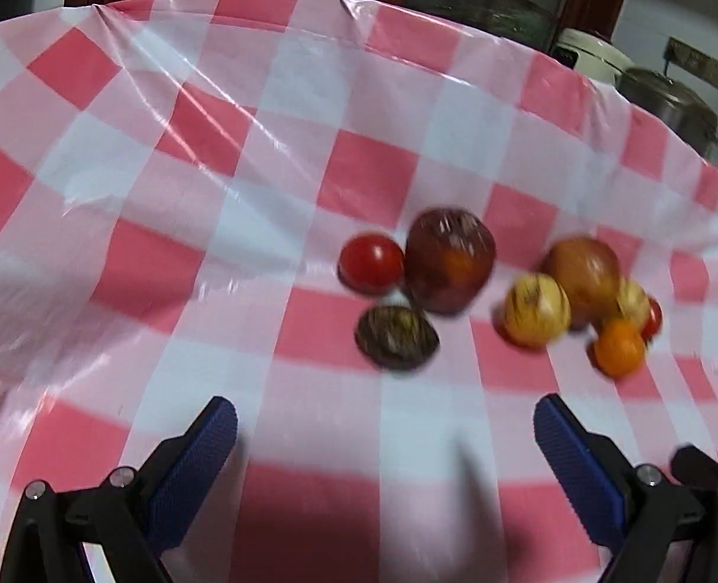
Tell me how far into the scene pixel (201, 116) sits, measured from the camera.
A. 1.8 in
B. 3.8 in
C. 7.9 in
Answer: C
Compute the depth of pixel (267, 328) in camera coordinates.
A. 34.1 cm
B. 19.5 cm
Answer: B
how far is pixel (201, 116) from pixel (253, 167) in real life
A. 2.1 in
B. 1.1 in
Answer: A
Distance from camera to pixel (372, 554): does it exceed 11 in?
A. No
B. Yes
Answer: A
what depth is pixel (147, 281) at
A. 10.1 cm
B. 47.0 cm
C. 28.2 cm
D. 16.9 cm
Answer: D
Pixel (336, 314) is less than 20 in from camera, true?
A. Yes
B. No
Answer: A
